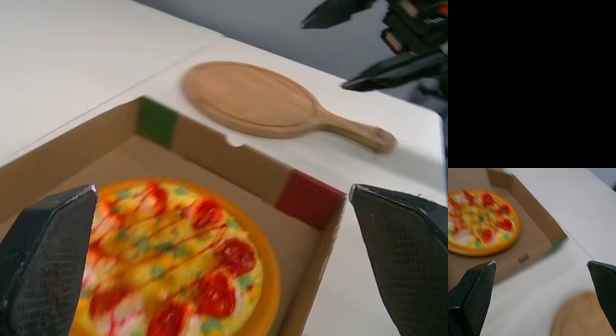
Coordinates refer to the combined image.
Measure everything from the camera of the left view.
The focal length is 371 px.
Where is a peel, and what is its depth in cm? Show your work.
Pixel: (258, 101)
Edge pixels: (182, 80), (397, 142)
Size in the image = √((397 − 182)² + (142 − 80)²) = 224 px
True size ≈ 28.9 cm
Distance = focal length × true size ÷ size in the image = 371 × 28.9 ÷ 224 = 47.9 cm
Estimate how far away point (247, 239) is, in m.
0.277
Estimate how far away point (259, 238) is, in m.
0.279
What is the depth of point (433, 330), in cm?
6.8
